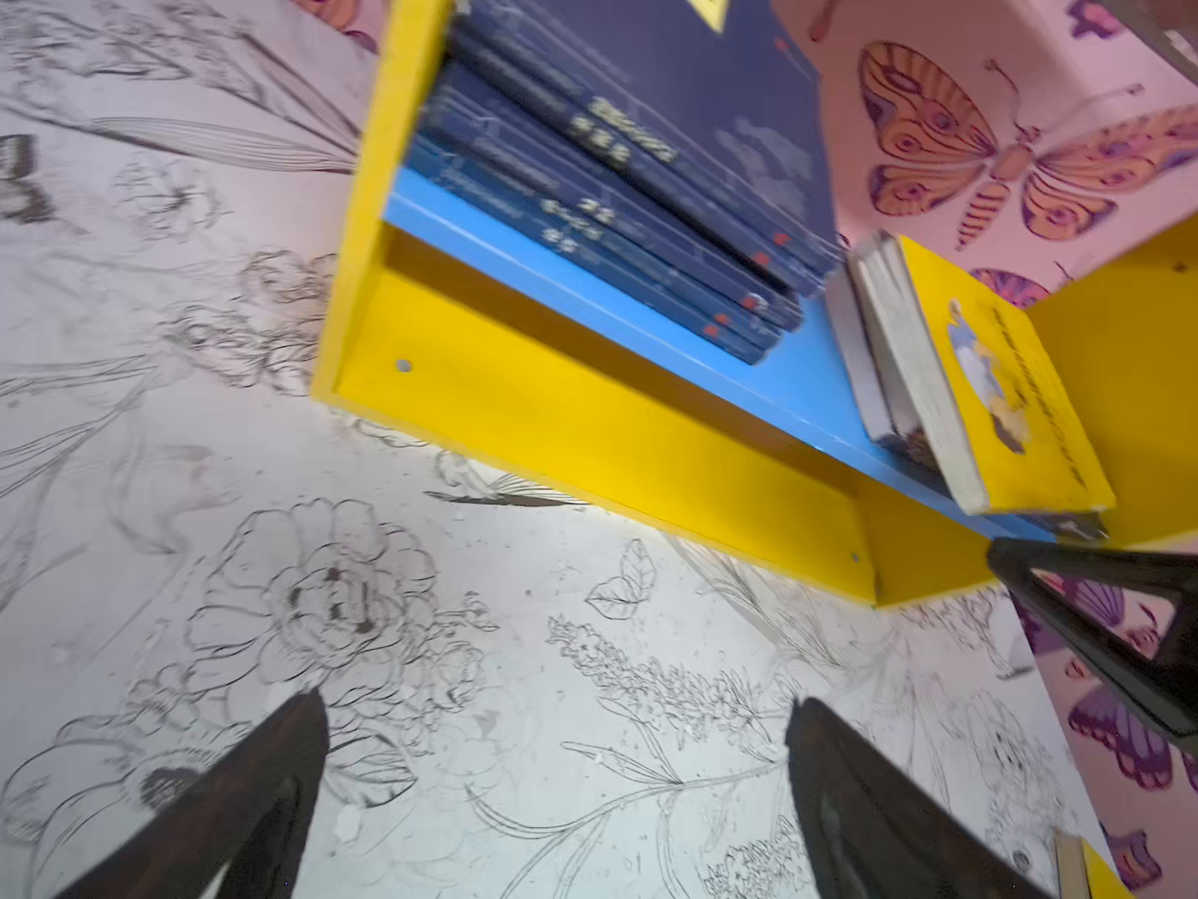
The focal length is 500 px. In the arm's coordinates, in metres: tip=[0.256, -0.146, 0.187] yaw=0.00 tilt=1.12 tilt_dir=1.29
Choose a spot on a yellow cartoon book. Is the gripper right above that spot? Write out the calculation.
Yellow cartoon book: at (1009, 441)
Where the gripper would land: (345, 767)
Error right in the image ≈ 0.279 m
Error up in the image ≈ 0.138 m
Image right, in the arm's axes = (cos(yaw), sin(yaw)) = (cos(0.00), sin(0.00)) = (1.000, 0.000)
Image up, in the arm's axes = (-sin(yaw), cos(yaw)) = (0.000, 1.000)
Move = error right × image right + error up × image up = 0.279 × (1.000, 0.000) + 0.138 × (0.000, 1.000) = (0.279, 0.138) m
Target = tip + move = (0.256, -0.146) + (0.279, 0.138) = (0.535, -0.008) m
Length of the move = √(0.279² + 0.138²) = 0.311 m
Lined up (within 0.02 m)? 0.311 ≥ 0.02, so no
